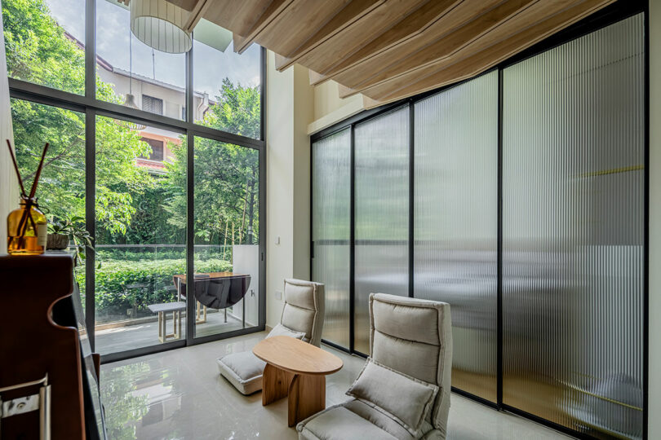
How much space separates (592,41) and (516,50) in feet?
1.63

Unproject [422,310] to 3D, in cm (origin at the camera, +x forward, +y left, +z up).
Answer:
(213, -60, -60)

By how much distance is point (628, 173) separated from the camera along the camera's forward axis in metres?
2.04

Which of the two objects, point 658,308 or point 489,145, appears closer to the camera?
point 658,308

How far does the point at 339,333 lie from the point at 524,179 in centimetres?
276

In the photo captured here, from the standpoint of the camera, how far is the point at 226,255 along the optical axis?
14.7 feet

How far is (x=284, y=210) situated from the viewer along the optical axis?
15.0 feet

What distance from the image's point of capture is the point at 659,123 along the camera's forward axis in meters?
1.90

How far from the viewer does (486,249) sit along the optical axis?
2.71m

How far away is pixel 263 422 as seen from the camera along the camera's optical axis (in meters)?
2.47

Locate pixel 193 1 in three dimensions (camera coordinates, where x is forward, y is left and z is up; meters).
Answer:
(2.01, 0.84, 1.35)

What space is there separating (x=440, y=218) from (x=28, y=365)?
2.93 metres

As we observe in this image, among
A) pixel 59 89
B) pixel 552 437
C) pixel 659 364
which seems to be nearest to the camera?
pixel 659 364

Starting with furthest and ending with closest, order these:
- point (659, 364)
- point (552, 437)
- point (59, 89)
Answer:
point (59, 89) > point (552, 437) > point (659, 364)

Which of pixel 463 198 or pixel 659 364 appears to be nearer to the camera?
pixel 659 364

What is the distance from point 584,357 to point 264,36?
3.09 meters

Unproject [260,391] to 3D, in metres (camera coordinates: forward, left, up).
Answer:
(2.95, 0.63, -1.56)

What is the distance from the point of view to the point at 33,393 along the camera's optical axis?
1.91 ft

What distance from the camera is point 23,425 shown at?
576mm

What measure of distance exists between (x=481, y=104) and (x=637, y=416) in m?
2.40

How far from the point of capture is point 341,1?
193cm

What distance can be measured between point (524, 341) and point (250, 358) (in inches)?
93.6

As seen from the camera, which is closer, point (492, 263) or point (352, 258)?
point (492, 263)
